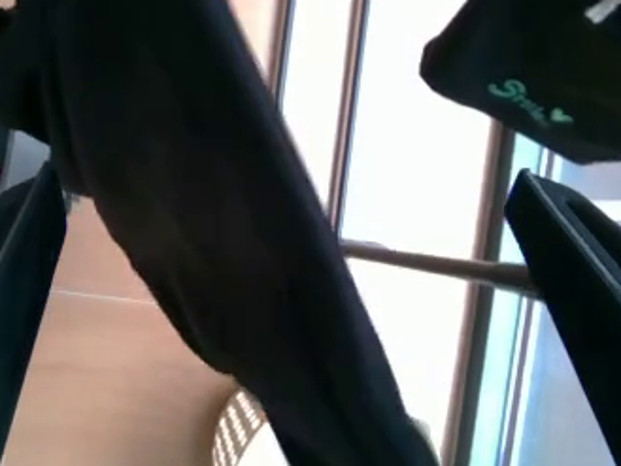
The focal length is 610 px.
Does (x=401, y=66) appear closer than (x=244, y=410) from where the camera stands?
No

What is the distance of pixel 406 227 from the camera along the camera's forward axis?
1.389 meters

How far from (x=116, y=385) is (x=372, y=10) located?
969mm

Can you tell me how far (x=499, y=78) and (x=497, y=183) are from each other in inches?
29.86

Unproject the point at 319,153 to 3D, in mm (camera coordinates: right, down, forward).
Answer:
(18, -170, 1314)

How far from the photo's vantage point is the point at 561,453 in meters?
1.317

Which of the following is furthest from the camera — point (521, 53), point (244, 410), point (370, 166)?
point (370, 166)

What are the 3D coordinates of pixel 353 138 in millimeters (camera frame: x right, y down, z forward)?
(92, -205, 1334)

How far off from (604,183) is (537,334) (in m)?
0.365

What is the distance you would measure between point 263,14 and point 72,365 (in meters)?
0.827

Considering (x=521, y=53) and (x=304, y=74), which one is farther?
(x=304, y=74)

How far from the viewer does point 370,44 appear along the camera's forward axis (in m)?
1.337

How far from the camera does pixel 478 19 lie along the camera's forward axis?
630 millimetres

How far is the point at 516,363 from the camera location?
1.437 m

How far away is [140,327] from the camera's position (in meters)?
1.213

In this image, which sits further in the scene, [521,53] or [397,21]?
[397,21]

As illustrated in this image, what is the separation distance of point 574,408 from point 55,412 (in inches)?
41.63

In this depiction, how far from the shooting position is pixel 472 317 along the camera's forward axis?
4.796ft

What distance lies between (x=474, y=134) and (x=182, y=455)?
0.961 metres

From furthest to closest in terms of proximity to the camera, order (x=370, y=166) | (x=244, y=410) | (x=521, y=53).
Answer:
(x=370, y=166) > (x=244, y=410) > (x=521, y=53)

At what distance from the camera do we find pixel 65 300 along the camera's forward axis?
116.1 cm

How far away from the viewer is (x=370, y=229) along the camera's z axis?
136.0cm

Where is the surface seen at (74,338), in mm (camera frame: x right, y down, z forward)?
(-473, 213, 1173)
